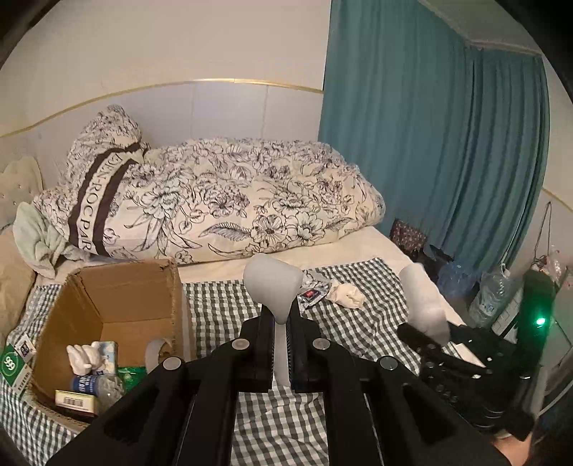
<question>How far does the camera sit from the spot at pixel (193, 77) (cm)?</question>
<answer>Maybe 87.0 centimetres.</answer>
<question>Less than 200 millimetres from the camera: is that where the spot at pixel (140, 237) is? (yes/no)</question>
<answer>No.</answer>
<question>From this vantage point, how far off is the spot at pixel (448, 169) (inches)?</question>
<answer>The camera is 60.9 inches from the spot at pixel (448, 169).</answer>
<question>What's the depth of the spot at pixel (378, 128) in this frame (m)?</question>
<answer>It's 1.279 metres away.</answer>
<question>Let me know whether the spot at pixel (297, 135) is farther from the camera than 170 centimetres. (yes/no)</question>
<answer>No.</answer>
